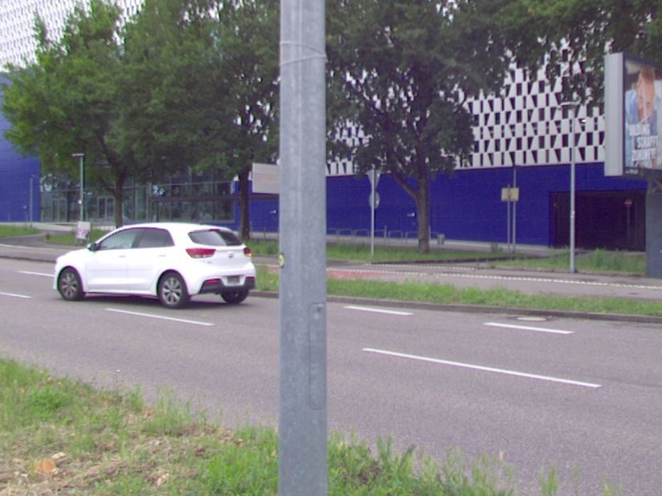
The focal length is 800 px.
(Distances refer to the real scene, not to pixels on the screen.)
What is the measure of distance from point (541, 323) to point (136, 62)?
98.5ft

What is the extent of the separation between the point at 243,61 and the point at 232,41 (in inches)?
38.0

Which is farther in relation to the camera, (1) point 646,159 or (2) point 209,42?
(2) point 209,42

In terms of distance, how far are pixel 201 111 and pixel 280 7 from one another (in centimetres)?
4233

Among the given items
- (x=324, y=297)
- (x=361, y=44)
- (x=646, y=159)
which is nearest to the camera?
(x=324, y=297)

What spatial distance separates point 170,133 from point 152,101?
6942mm

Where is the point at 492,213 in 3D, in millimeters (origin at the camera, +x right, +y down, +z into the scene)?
(9378, -1971, 45608)

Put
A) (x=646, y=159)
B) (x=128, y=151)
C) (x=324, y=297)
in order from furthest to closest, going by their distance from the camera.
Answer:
(x=128, y=151) → (x=646, y=159) → (x=324, y=297)

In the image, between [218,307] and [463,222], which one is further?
[463,222]

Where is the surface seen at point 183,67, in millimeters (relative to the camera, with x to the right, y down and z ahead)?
(-6521, -7870, 36062)

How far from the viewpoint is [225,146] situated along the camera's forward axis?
126ft

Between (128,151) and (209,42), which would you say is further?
(128,151)

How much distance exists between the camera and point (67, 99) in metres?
45.9

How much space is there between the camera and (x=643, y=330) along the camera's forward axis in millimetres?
11650

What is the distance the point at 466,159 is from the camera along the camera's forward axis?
38.4 m

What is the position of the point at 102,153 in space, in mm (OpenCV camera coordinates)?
(-13820, -5627, 49981)

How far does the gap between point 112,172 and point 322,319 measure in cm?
3906

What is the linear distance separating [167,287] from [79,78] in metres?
34.7

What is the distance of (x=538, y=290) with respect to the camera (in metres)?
17.5

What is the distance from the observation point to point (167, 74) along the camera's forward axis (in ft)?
118

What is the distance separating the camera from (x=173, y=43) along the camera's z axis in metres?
37.7

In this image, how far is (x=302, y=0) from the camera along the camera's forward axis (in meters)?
3.04

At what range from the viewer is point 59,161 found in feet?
150
